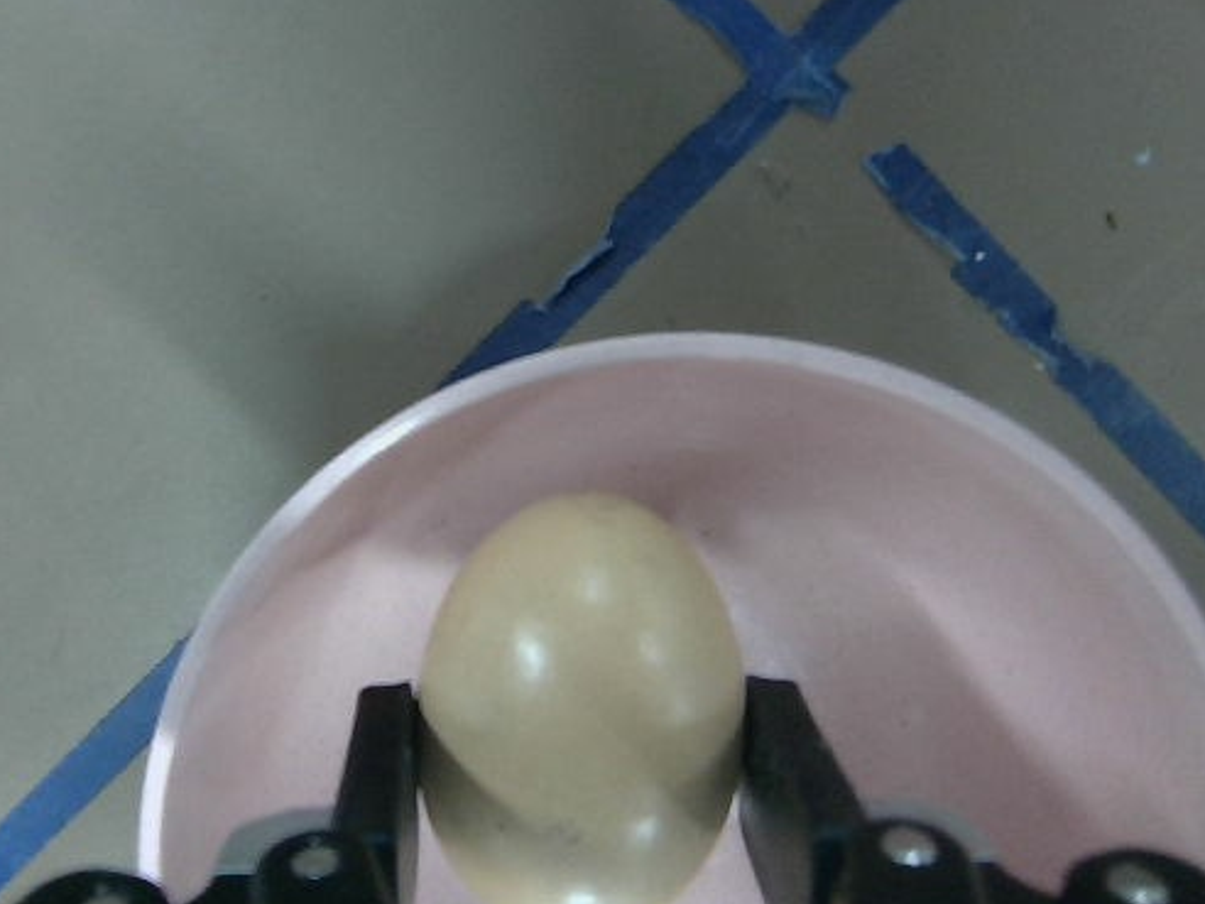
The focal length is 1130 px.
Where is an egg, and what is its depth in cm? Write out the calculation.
Position in the image: (581, 674)
Edge pixels: (422, 712), (740, 712)
Span in the image = 740 − 422 = 318 px
Physical span ≈ 4.1 cm
Depth = focal length × physical span / span in the image = 1130 × 4.1 / 318 = 14.6 cm
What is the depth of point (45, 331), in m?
0.214
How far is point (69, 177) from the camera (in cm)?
21.1
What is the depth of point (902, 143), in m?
0.201
